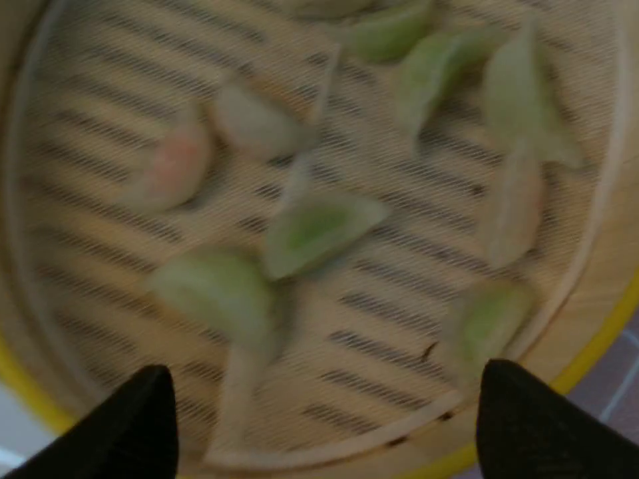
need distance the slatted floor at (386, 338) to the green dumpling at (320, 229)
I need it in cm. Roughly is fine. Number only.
5
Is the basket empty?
No, it holds several pieces.
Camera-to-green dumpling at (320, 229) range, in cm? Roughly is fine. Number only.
22
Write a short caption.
Pale green and pinkish dumpling-like pieces lie scattered in a round slatted basket.
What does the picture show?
A blurry view from above of a round, yellow-rimmed basket with a slatted base, holding green, whitish and pinkish dumpling-like pieces, with two dark gripper fingertips at the bottom edge.
